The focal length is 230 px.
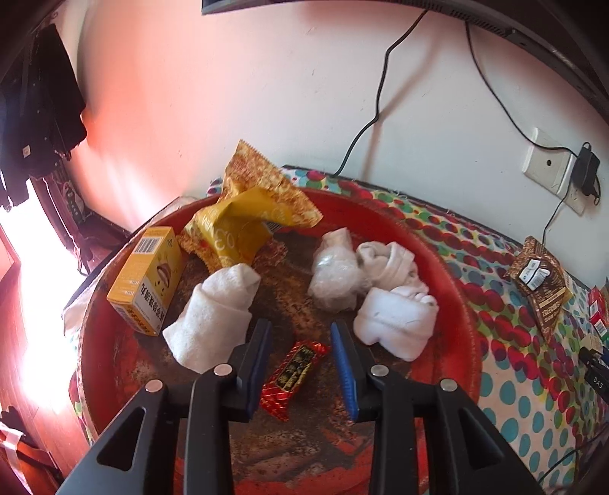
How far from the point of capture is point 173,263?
0.20 meters

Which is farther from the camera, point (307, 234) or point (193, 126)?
point (193, 126)

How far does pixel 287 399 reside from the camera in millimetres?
129

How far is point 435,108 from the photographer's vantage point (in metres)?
0.24

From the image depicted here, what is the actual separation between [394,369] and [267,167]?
0.681 ft

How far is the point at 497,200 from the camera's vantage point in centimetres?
27.6

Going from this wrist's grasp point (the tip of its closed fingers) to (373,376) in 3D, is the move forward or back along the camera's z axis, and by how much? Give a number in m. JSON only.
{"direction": "back", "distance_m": 0.059}

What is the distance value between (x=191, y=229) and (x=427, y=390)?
22.5cm

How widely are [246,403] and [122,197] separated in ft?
3.98

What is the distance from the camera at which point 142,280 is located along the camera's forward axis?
15.0 cm

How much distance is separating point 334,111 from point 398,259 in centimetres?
27.4

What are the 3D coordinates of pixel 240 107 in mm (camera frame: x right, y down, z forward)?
(-118, -303, 375)

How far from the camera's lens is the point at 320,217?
18.6cm

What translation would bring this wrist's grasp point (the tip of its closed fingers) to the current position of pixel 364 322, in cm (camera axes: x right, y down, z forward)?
(4.8, 1.0, 3.5)

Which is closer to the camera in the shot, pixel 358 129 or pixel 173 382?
pixel 173 382

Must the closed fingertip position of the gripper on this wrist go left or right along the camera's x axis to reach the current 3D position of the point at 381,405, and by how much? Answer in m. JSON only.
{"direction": "right", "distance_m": 0.025}

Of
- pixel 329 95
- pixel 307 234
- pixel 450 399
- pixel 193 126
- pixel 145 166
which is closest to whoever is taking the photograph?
pixel 450 399

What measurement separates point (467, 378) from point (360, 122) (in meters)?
0.36

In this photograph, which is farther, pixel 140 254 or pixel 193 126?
pixel 193 126

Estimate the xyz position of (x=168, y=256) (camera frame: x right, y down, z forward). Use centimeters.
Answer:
(-12.1, -0.5, 18.9)

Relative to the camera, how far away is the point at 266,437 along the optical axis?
123mm

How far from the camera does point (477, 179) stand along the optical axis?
278 millimetres

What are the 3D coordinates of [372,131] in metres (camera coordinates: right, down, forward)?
(0.113, -0.207, 0.317)

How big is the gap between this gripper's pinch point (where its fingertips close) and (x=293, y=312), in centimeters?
6.7

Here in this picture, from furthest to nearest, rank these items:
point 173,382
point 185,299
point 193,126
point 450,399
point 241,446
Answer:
point 193,126 > point 185,299 > point 173,382 > point 241,446 > point 450,399

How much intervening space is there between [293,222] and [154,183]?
73.4 cm

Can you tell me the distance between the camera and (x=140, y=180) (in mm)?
691
